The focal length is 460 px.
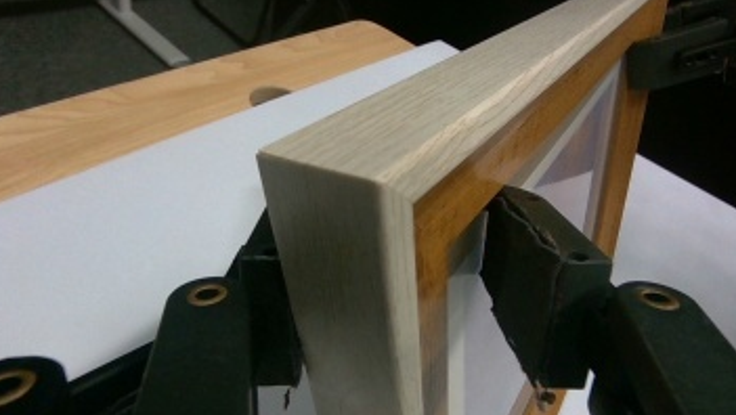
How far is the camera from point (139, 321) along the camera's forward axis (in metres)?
0.222

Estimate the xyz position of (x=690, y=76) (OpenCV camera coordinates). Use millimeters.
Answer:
(152, -62, 213)

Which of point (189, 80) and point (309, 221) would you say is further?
point (189, 80)

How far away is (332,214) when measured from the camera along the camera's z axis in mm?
63

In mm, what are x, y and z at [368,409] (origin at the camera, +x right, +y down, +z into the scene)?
(0, 35, 79)

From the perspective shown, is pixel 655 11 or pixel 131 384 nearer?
pixel 131 384

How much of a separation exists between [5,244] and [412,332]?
0.252 meters

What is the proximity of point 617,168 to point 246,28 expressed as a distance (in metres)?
1.703

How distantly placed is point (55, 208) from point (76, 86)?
1249 millimetres

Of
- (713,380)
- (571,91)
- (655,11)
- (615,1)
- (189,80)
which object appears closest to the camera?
(713,380)

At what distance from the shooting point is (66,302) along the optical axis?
21.8 cm

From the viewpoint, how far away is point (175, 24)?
1.622 meters

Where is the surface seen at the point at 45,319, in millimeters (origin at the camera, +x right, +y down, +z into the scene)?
(-152, 53, 210)

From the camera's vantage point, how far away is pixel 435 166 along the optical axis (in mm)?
67

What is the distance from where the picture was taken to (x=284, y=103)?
385 mm

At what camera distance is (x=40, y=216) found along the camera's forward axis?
0.811ft

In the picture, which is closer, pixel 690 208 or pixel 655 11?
pixel 655 11

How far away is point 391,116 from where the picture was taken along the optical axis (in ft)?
0.252

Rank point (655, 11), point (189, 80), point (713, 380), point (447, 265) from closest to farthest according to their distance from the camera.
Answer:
point (713, 380)
point (447, 265)
point (655, 11)
point (189, 80)

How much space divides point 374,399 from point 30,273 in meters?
0.224

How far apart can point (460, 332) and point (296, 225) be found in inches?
1.77

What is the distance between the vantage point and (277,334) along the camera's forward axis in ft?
0.258
